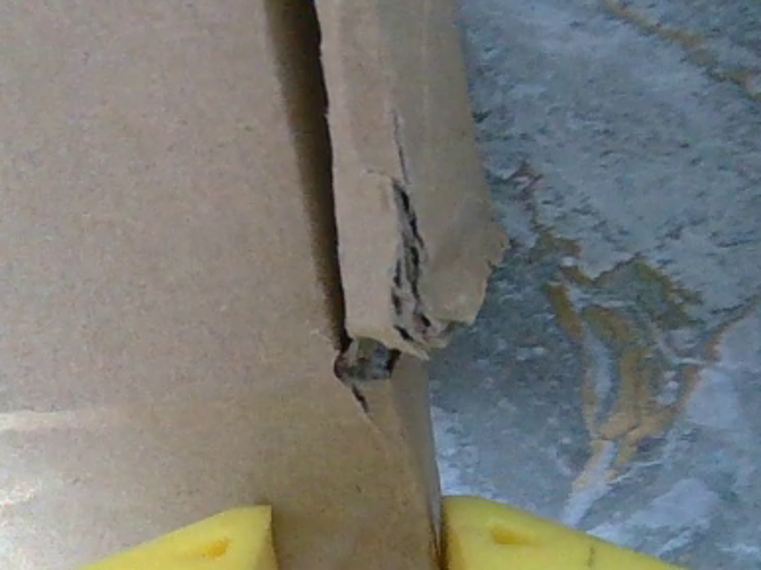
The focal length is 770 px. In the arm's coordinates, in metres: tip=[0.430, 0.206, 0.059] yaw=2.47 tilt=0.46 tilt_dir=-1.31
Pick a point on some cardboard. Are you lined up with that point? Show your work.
Cardboard: pixel (99, 266)
Spot straight below the gripper: (361, 539)
Offset right in the picture ≈ -0.029 m
Offset up in the picture ≈ 0.035 m
Picture right, in the arm's axes = (cos(yaw), sin(yaw)) = (cos(2.47), sin(2.47)) = (-0.783, 0.622)
Picture up, in the arm's axes = (-sin(yaw), cos(yaw)) = (-0.622, -0.783)
Move = offset right · picture right + offset up · picture up = -0.029 · (-0.783, 0.622) + 0.035 · (-0.622, -0.783) = (0.001, -0.045) m
New position = tip + move = (0.430, 0.206) + (0.001, -0.045) = (0.431, 0.161) m
Distance to move = √(0.001² + (-0.045)²) = 0.045 m
Lined up (within 0.02 m)? 0.045 ≥ 0.02, so no
